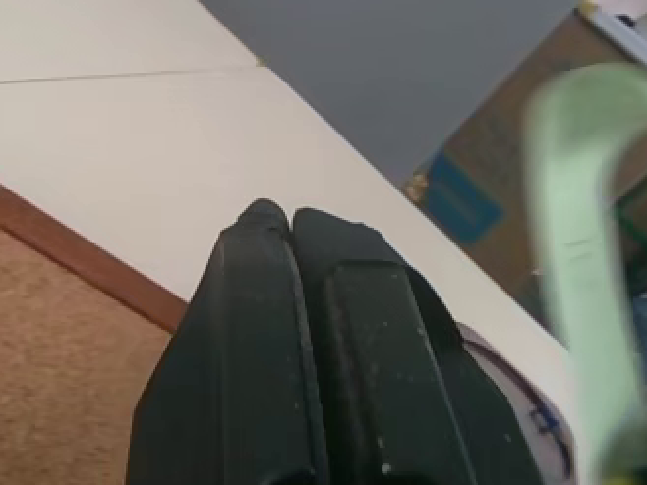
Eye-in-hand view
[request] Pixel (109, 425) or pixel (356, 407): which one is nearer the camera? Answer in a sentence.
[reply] Pretty sure it's pixel (356, 407).
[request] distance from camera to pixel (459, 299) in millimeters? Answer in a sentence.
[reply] The camera is 503 millimetres from pixel (459, 299).
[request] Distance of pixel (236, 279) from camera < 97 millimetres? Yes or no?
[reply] Yes.
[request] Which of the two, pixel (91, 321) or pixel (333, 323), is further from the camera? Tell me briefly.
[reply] Pixel (91, 321), I'd say.
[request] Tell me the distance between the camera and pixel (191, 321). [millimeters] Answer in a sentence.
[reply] It's 72 millimetres away.
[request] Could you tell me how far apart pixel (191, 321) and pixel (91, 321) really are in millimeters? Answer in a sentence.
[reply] The distance is about 177 millimetres.
